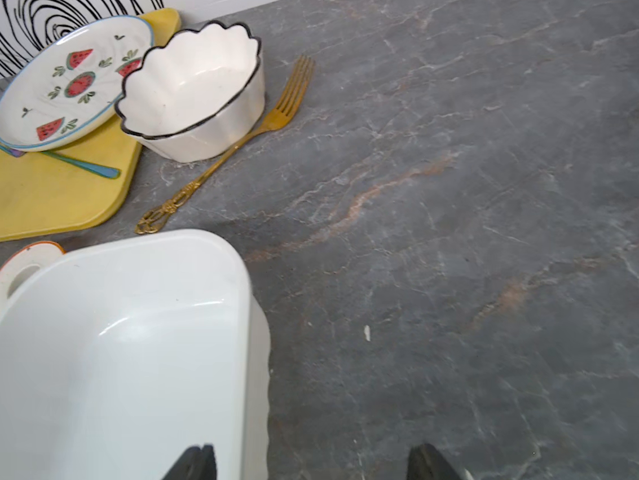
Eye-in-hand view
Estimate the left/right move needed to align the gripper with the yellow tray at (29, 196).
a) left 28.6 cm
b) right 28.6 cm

a

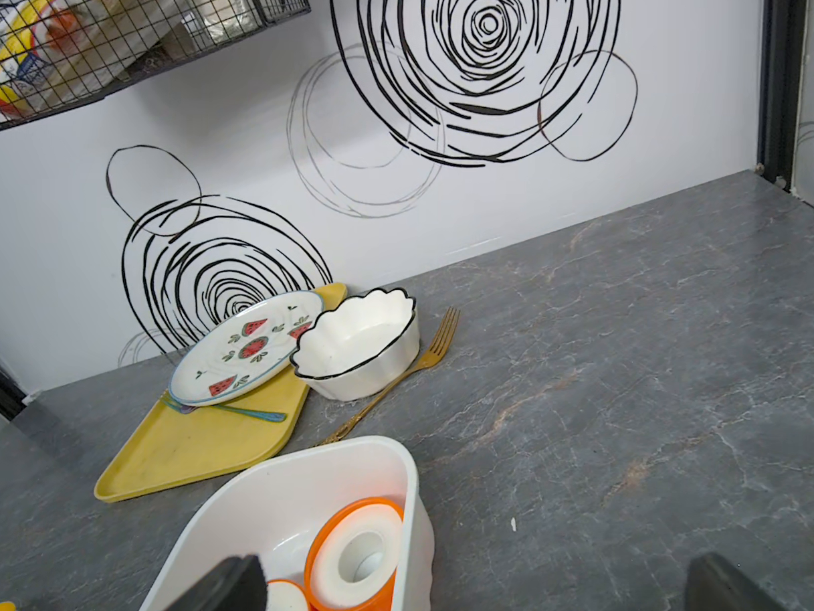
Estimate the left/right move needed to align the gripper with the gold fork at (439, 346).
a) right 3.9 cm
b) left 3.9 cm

b

